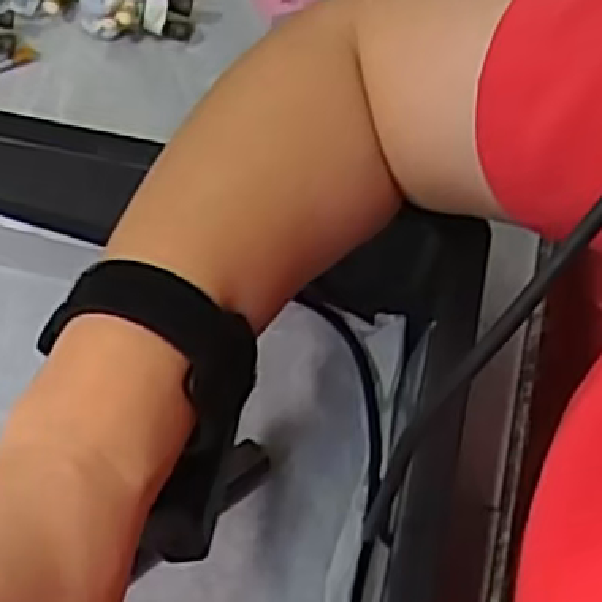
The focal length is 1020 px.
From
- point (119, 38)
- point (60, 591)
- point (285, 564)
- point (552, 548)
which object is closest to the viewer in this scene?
point (60, 591)

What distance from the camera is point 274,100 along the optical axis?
33.3 centimetres

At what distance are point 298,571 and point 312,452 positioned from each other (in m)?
0.051

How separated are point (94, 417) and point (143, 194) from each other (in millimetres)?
87

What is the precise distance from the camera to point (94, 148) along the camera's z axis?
0.412 meters

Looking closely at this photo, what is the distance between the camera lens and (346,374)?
0.453m

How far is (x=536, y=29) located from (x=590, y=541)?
0.469ft

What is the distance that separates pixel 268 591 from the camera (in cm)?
40.1

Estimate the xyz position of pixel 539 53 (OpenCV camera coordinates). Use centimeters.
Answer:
(6.8, -7.1, 29.5)

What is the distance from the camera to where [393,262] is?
41.8 centimetres

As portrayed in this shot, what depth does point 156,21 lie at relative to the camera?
54.1 centimetres

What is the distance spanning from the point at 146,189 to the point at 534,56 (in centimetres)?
13.0

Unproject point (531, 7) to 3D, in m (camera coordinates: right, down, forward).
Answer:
(0.067, -0.086, 0.302)

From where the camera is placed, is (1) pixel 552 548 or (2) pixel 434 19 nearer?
(1) pixel 552 548

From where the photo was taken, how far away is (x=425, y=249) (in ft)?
1.322

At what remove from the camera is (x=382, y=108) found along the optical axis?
0.346 m

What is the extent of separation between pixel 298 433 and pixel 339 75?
163 millimetres

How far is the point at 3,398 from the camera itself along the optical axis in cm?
43.7

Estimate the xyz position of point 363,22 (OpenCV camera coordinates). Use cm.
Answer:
(2.1, -9.5, 34.8)

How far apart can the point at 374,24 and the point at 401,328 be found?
0.136m

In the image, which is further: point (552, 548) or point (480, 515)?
point (480, 515)

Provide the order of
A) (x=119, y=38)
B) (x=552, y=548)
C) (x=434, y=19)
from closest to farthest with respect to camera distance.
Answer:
(x=552, y=548)
(x=434, y=19)
(x=119, y=38)
